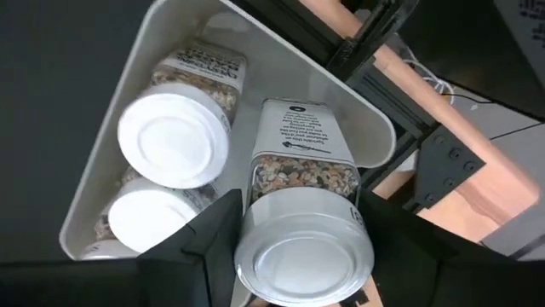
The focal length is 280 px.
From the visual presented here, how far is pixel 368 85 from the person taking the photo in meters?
0.194

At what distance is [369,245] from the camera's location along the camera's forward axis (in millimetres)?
85

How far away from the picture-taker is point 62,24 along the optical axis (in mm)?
192

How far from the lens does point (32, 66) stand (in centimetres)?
20.6

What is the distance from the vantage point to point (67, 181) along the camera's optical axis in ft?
0.841

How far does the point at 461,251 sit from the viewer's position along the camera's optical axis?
0.063 metres

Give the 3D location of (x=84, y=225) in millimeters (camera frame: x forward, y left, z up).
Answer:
(183, 127, -47)

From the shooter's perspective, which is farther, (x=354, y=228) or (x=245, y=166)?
(x=245, y=166)

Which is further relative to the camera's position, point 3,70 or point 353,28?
point 3,70

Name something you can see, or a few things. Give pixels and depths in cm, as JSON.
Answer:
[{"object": "white-capped jar", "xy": [300, 223], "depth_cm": 8.3}]

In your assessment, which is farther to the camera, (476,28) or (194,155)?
(476,28)

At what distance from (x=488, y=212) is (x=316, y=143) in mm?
275

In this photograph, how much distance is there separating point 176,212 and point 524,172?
332 mm

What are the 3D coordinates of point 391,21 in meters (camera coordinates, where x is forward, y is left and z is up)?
(0.161, -0.069, 0.078)

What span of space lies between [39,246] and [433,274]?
38.2 cm

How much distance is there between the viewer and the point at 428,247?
2.55 inches

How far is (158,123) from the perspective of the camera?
0.115 metres

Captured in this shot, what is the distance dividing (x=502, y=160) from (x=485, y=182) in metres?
0.025
